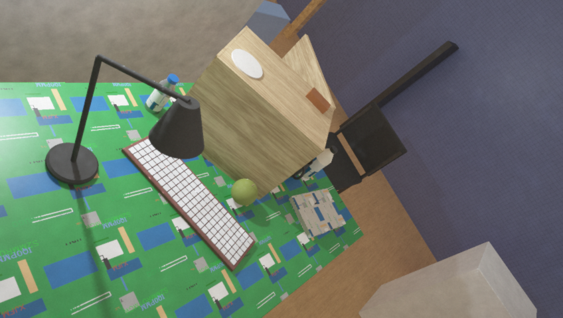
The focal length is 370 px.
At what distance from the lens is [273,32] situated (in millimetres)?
2658

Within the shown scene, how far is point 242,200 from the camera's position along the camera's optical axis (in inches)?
43.13

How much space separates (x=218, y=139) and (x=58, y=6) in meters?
0.629

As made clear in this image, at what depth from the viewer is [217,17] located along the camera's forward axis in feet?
5.095

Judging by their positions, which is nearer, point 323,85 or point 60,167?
point 60,167

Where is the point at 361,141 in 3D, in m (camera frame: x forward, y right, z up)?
(2.647, 0.576, 0.127)

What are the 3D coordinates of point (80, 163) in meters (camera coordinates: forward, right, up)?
(0.856, -0.467, -0.010)

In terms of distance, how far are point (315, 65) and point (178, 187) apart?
680 millimetres

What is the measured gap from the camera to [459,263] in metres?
2.336

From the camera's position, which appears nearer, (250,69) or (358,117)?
(250,69)

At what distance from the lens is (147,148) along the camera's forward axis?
3.299ft

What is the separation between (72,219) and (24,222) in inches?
3.41

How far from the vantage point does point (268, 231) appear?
116.2 centimetres

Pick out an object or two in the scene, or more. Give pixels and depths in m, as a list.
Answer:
- coaster (247, 63): 1.011 m
- book (317, 212): 1.351 m
- bottle (160, 98): 1.063 m
- block (318, 100): 1.137 m

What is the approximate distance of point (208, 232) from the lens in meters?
0.988

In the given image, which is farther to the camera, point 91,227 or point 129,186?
point 129,186

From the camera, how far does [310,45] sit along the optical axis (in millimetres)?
1402

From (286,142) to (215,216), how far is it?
29.0 centimetres
